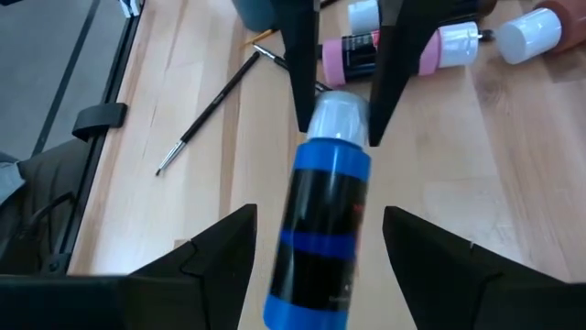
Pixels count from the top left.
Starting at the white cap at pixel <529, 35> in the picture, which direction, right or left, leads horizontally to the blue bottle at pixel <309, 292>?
Left
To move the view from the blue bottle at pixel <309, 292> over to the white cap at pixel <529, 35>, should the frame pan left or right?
Right
